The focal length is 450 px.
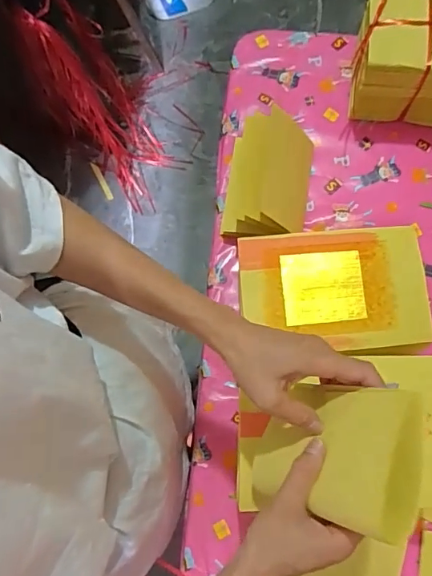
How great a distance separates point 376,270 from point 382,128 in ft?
0.896

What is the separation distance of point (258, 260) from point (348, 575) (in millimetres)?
395

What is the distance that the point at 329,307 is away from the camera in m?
0.550

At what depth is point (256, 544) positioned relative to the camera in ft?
1.077

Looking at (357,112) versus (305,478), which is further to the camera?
(357,112)

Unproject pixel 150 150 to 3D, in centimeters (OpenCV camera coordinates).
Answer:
(-20.5, -45.0, 156.2)

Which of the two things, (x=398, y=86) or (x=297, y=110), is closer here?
(x=398, y=86)

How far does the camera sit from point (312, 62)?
731mm

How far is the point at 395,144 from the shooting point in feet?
2.246

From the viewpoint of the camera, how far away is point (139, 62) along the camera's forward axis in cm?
163.9

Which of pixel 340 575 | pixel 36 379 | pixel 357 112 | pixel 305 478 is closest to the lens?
pixel 36 379

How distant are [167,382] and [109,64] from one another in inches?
42.31

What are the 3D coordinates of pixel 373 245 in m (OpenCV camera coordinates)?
(0.206, -0.053, 0.564)

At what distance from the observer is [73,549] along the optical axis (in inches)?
10.96

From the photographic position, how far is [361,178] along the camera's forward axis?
0.677 metres

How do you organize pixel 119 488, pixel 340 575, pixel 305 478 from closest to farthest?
pixel 305 478 → pixel 119 488 → pixel 340 575

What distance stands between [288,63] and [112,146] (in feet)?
2.984

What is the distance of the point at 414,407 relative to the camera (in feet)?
1.017

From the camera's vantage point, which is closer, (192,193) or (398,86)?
(398,86)

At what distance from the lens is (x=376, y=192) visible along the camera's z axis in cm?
66.7

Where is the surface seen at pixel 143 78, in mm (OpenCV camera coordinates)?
(-232, -710, 1632)

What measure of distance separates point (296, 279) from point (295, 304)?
0.032m

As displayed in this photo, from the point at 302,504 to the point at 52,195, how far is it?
31.4cm
